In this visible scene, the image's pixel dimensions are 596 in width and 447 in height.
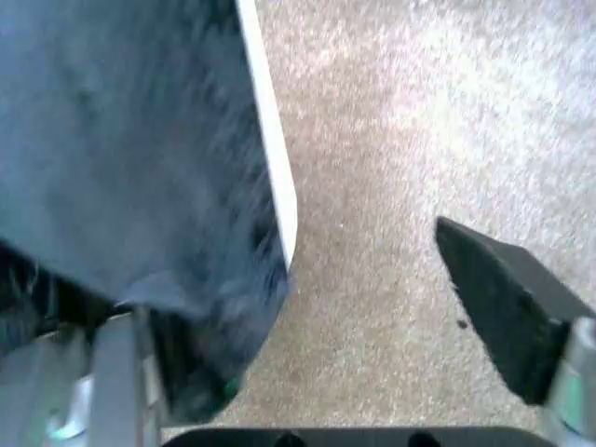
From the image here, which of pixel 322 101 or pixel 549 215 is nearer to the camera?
pixel 549 215

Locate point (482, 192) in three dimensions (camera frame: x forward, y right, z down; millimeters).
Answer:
(279, 176, -23)

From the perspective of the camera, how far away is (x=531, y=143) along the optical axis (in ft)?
0.928

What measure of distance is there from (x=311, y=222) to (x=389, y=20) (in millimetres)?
219

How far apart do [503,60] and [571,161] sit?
0.342 feet

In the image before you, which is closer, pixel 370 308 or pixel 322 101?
pixel 370 308

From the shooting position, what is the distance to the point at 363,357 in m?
0.256

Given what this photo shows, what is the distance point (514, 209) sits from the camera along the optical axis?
10.53 inches

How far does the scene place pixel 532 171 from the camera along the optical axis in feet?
0.900

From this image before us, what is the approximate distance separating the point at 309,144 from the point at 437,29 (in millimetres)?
182

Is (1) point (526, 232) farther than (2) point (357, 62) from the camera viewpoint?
No

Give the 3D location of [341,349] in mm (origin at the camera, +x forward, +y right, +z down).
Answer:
(262, 41, 81)

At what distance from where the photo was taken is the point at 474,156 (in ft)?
0.955

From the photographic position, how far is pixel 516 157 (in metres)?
0.282

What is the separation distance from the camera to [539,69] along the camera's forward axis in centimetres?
30.4

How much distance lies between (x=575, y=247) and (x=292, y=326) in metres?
0.244

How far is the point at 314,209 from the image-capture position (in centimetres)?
31.1
